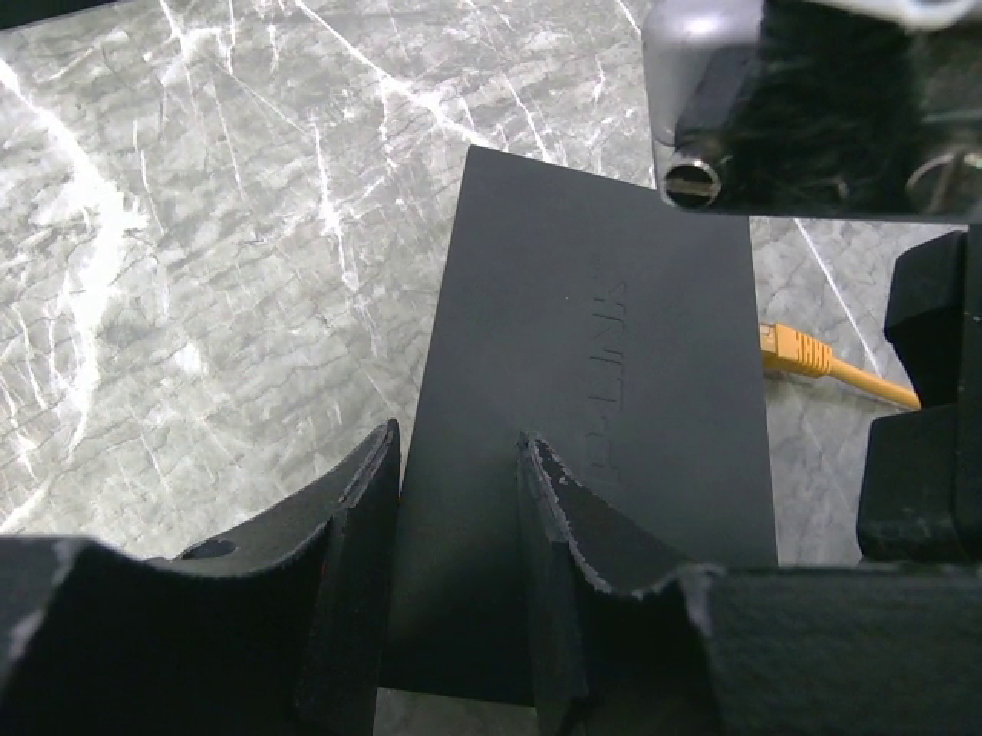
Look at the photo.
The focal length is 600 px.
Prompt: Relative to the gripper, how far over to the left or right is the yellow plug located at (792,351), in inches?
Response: 4.0 inches right

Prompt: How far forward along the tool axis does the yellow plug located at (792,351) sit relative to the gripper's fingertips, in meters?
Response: 0.047 meters

